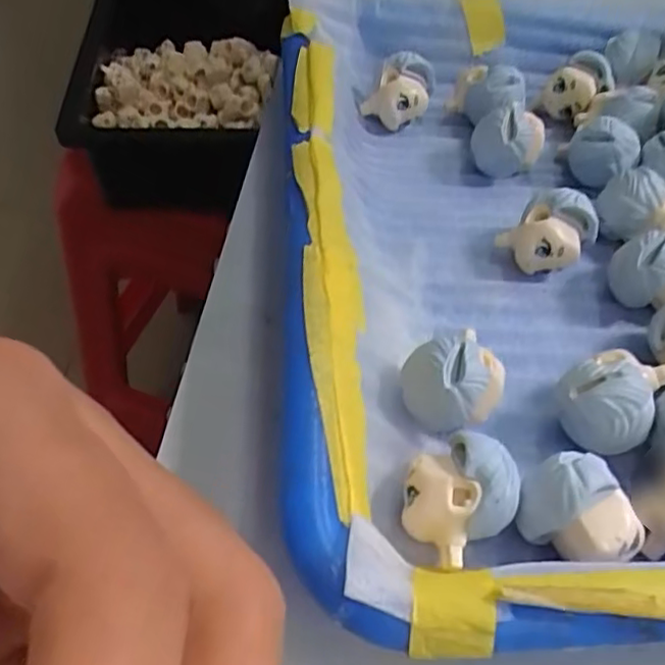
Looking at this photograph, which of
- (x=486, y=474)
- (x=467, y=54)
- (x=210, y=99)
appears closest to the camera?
(x=486, y=474)

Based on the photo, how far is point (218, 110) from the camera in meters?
0.55

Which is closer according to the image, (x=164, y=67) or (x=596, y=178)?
(x=596, y=178)

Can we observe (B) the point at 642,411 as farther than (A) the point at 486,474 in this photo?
Yes

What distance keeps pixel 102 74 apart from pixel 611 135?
20.22 inches

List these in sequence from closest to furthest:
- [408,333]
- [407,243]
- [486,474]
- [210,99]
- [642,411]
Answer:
[486,474], [642,411], [408,333], [407,243], [210,99]

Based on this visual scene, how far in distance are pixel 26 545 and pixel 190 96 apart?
537mm

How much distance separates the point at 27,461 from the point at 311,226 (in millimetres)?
118

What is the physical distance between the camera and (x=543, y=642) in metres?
0.12

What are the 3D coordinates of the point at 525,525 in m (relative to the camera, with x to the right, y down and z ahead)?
(0.043, 0.043, 0.147)

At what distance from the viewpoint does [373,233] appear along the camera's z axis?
210 mm

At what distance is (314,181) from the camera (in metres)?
0.20

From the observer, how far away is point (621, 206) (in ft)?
0.70

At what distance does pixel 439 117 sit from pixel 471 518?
0.570ft

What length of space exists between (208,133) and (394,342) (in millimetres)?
394

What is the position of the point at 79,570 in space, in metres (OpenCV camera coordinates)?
(-0.027, 0.025, 0.070)

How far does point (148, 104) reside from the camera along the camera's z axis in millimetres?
561

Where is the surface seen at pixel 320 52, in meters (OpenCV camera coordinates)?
(-0.004, -0.106, 0.251)

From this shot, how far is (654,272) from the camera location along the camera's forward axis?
193 mm

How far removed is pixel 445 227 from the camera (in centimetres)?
22.5

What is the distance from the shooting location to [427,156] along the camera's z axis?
248 millimetres

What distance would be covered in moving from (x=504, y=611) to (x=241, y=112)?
0.49 meters

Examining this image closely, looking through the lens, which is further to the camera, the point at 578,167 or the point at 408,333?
the point at 578,167
